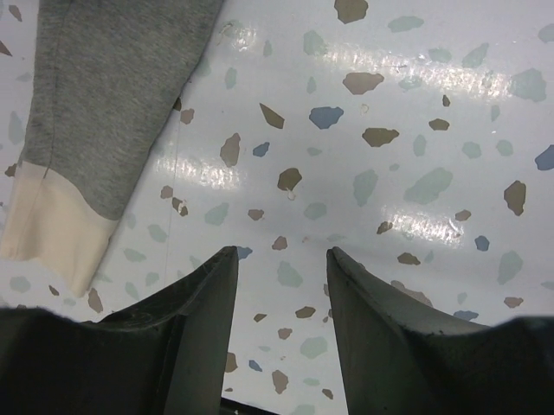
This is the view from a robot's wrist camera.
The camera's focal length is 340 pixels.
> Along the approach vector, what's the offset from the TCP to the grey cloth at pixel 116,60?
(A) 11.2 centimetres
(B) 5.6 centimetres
A
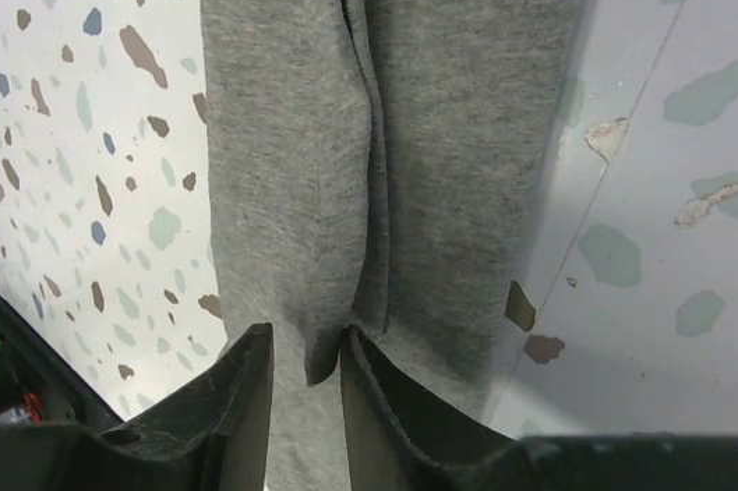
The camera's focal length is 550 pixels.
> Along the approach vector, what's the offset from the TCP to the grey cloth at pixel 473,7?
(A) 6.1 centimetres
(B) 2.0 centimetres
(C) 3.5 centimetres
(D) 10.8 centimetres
C
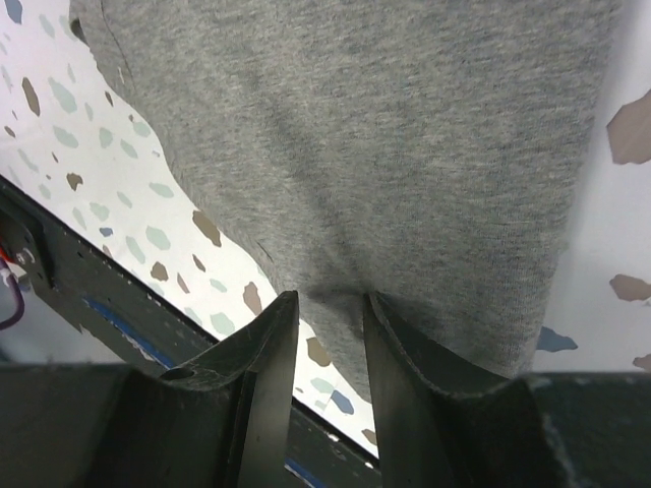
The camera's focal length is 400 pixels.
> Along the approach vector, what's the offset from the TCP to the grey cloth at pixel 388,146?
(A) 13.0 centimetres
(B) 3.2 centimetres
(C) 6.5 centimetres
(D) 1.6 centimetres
D
